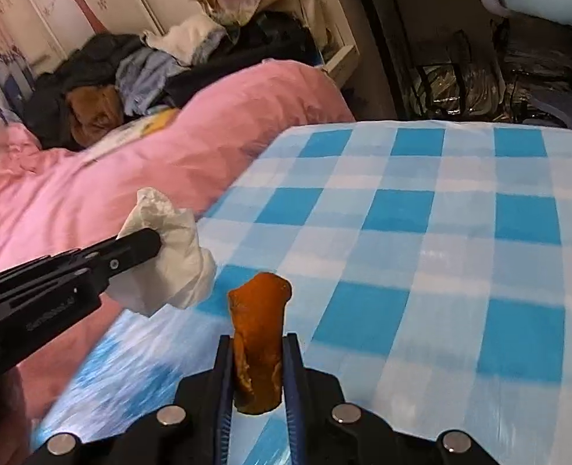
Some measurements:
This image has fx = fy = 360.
Prompt: For this image, determine the depth of the surface at (408, 391). [cm]
Response: 18.2 cm.

Prompt: What's the range from the camera to the surface at (359, 205)? [cm]
Response: 32.1 cm.

Prompt: Is it more than 12 cm from the camera to the surface at (444, 440)? Yes or no?
Response: No.

